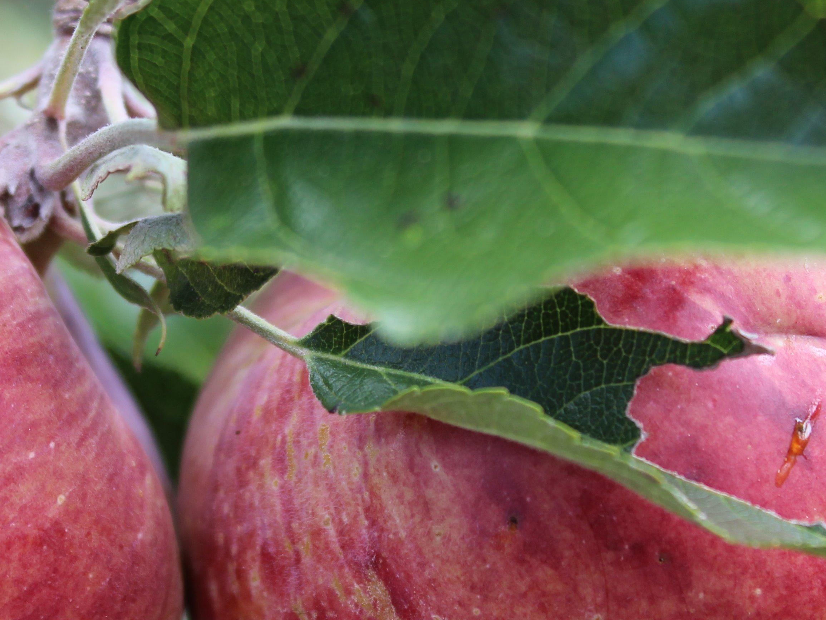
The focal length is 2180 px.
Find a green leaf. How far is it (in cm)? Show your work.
Position in the image: (517, 363)
Opposite edges: (310, 363), (751, 348)
Size in the image = sqrt((751 - 310)^2 + (363 - 348)^2) = 441 px
Physical size ≈ 3.8 cm
Distance = focal length * physical size / size in the image = 2180 * 3.8 / 441 = 18.8 cm
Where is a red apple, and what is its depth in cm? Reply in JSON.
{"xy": [625, 597], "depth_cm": 19.1}
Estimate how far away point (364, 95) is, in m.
0.168
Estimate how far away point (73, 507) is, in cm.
20.4
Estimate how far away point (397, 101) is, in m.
0.166
